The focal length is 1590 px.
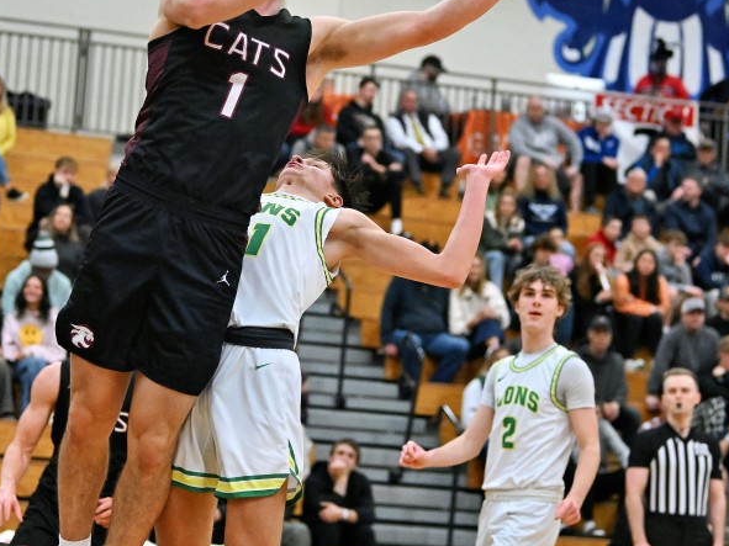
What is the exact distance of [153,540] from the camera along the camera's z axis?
12308mm

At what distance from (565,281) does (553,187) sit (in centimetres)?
924

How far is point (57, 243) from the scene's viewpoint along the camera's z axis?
1544 cm

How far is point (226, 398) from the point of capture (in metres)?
5.54

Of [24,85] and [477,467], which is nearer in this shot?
[477,467]

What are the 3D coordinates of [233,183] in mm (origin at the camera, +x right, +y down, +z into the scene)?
(-426, -293, 5154)

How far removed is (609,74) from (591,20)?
0.87 metres

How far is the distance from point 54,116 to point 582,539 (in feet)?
33.8

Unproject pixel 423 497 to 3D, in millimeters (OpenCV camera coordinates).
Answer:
(547, 2071, 14769)

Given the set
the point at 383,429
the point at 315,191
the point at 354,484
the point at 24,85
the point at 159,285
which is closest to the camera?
the point at 159,285

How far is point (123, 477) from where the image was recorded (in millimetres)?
5321

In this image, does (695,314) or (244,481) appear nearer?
(244,481)

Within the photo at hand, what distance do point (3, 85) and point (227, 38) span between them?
1342cm

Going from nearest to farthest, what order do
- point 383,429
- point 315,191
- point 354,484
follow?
point 315,191
point 354,484
point 383,429

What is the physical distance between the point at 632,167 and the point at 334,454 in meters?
8.49

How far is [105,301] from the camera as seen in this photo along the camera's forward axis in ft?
16.7

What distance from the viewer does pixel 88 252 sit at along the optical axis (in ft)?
16.9

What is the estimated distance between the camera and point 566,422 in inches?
356

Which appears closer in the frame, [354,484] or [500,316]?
[354,484]

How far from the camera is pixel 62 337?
17.1 feet

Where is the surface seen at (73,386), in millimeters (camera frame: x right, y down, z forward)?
(-952, 370, 5204)

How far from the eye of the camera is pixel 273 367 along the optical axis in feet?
18.4

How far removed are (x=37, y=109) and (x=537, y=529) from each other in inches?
494
